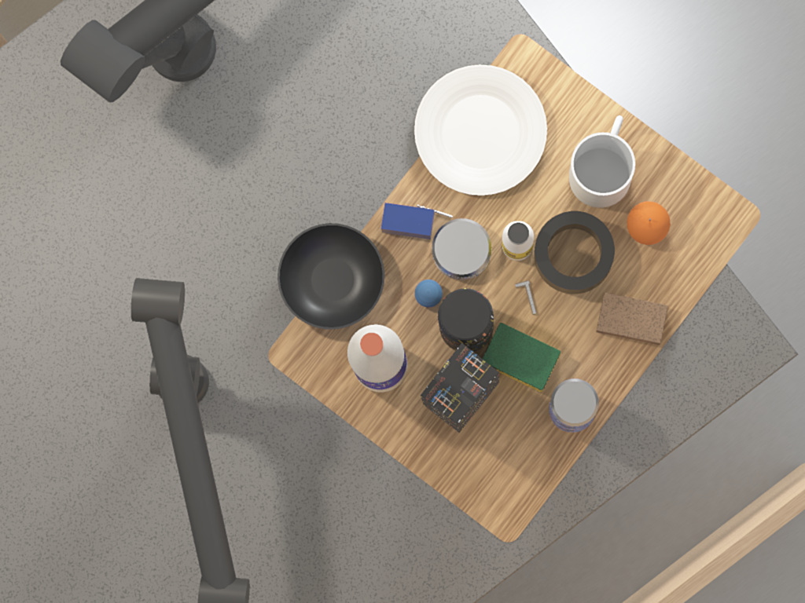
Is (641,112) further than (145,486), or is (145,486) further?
(641,112)

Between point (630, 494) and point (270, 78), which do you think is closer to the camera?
point (270, 78)

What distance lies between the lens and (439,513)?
377.5 centimetres

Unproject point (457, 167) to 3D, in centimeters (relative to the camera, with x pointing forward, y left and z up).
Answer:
(382.5, -8.0, 19.2)

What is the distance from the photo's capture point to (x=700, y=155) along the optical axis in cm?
466.0

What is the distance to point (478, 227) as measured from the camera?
3785 millimetres

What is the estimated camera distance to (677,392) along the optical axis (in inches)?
148.97

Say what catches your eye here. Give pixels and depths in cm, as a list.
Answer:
- sponge (521, 357): 375.8 cm
- bottle (517, 240): 369.1 cm

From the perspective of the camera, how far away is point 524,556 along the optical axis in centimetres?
376.3

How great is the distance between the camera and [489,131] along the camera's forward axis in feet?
12.57

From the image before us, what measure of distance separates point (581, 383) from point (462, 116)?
0.45m

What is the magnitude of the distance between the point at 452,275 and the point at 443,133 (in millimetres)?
212

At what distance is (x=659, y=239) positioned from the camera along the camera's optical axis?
12.373 feet

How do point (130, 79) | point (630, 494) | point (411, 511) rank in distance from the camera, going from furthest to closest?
point (630, 494) > point (411, 511) > point (130, 79)

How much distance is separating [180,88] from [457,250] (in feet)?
1.55

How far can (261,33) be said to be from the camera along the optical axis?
3.87 m

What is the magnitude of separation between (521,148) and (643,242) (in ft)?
0.73

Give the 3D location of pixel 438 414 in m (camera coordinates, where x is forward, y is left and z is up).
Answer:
(3.752, -0.050, -0.160)
